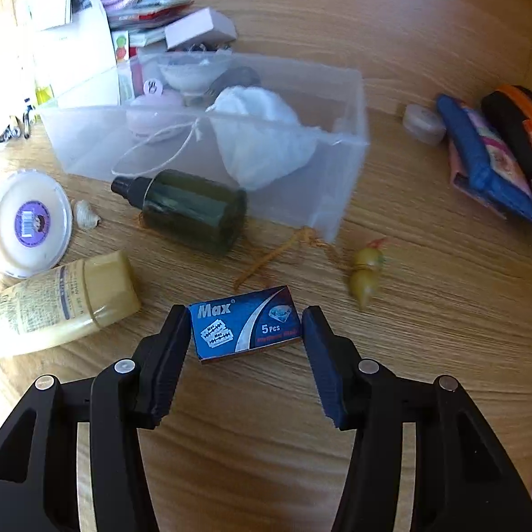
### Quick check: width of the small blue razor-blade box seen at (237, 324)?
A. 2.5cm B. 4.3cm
A.

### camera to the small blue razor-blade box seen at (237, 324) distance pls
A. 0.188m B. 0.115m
B.

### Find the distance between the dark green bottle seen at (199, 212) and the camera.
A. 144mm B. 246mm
A.

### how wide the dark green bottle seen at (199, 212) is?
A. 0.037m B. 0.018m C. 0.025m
A.

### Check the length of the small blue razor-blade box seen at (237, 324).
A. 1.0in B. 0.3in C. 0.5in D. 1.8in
D.

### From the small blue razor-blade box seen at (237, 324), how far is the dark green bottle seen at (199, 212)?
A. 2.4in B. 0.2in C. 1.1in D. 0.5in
A.

